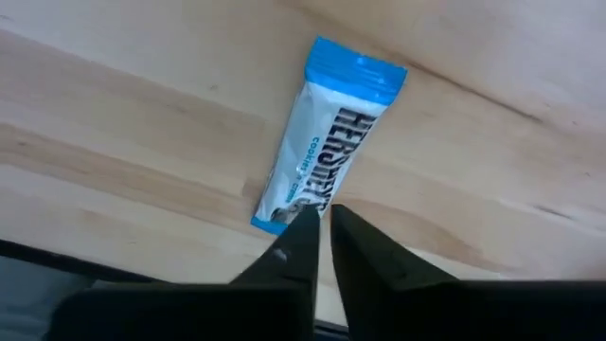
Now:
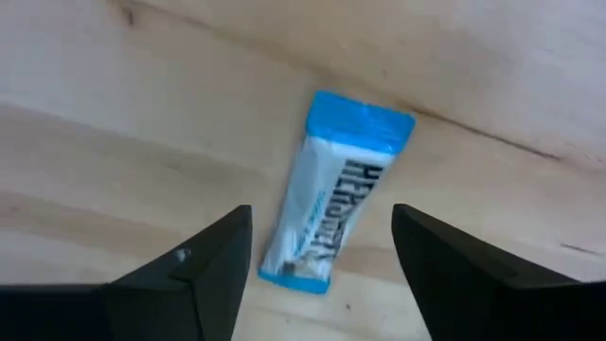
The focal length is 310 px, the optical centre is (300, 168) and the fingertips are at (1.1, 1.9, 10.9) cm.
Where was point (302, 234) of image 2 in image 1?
[295, 181]
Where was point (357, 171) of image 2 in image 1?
[350, 120]
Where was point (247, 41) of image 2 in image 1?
out of view
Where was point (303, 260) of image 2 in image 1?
[295, 208]
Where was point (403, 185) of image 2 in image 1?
[393, 137]
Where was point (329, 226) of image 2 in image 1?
[321, 174]
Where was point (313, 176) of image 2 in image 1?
[308, 122]
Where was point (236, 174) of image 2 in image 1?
[236, 121]
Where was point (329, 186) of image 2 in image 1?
[322, 132]
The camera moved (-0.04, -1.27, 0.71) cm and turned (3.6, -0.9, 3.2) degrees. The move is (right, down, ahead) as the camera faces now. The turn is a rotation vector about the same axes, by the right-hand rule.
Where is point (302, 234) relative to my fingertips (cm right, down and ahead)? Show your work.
Same point in image 1: (295, 181)
Lens distortion: small
With the camera's turn undone = (295, 181) rotated by (-3.6, 0.9, -3.2) degrees = (301, 201)
Shift in y = 201 - 234 = -33 px
Pixels from centre = 201 - 168 = 33 px
Depth = (focal length × move down - pixels from centre × move ahead) / shift = (310 × (-1.27) - 33 × 0.71) / (-33) = (-393.7 - 23.43) / (-33) = -417.13 / (-33) = 12.6 cm
Right of the camera = (x - centre x) × depth / focal length = (302 - 300) × 12.6 / 310 = 0.1 cm
Down from the camera = (y - centre y) × depth / focal length = (234 - 168) × 12.6 / 310 = 2.7 cm
From the fingertips = (right, down, depth) - fingertips = (0.1, 2.7, 12.6) - (1.1, 1.9, 10.9) = (-1.0, 0.8, 1.7) cm
Would the fingertips close on that exact spot? maybe
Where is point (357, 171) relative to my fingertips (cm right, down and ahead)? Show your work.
Same point in image 1: (350, 120)
Lens distortion: small
With the camera's turn undone = (350, 120) rotated by (-3.6, 0.9, -3.2) degrees = (352, 137)
Shift in y = 137 - 171 = -34 px
Pixels from centre = 137 - 168 = -31 px
Depth = (focal length × move down - pixels from centre × move ahead) / shift = (310 × (-1.27) - (-31) × 0.71) / (-34) = (-393.7 - (-22.01)) / (-34) = -371.69 / (-34) = 10.9 cm
Right of the camera = (x - centre x) × depth / focal length = (357 - 300) × 10.9 / 310 = 2.0 cm
Down from the camera = (y - centre y) × depth / focal length = (171 - 168) × 10.9 / 310 = 0.1 cm
From the fingertips = (right, down, depth) - fingertips = (2.0, 0.1, 10.9) - (1.1, 1.9, 10.9) = (0.9, -1.8, 0.0) cm
Would the fingertips close on that exact spot? maybe
